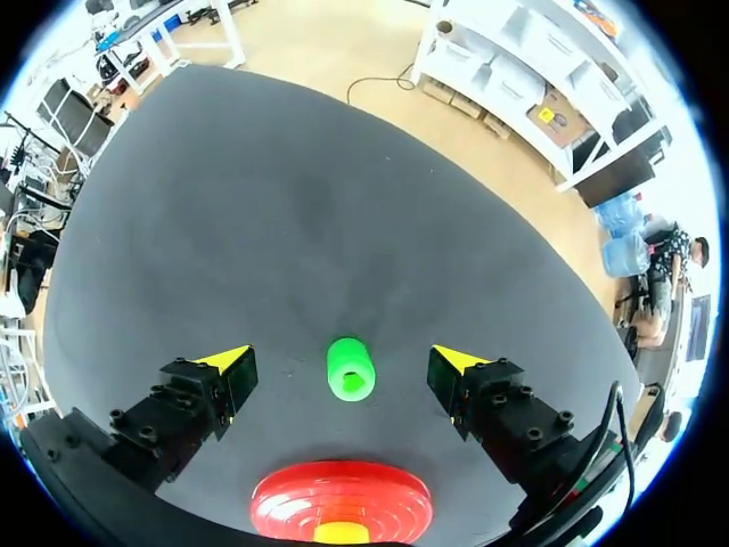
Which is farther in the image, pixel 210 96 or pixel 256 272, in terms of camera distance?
pixel 210 96

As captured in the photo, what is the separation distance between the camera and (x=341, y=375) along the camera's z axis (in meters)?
0.108

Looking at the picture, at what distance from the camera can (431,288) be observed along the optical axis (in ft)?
0.540

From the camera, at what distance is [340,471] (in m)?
0.135

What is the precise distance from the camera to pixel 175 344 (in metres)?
0.151

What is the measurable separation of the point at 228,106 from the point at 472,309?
293 millimetres

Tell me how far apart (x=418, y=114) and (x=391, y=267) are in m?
1.204

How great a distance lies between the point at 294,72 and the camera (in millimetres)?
1064

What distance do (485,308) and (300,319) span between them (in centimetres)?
13.9

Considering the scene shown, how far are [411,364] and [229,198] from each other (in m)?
0.186

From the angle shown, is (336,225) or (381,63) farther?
(381,63)

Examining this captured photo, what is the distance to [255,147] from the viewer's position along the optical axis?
17.6cm

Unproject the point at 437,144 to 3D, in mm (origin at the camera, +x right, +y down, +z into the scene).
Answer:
(423, -593, 1007)

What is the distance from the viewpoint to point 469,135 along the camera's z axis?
39.88 inches

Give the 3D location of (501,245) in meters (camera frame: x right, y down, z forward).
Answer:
(0.125, -0.017, 0.171)

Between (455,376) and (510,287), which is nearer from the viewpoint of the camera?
(455,376)

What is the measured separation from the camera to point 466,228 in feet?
0.563

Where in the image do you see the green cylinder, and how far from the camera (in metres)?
(351,368), 0.109 metres
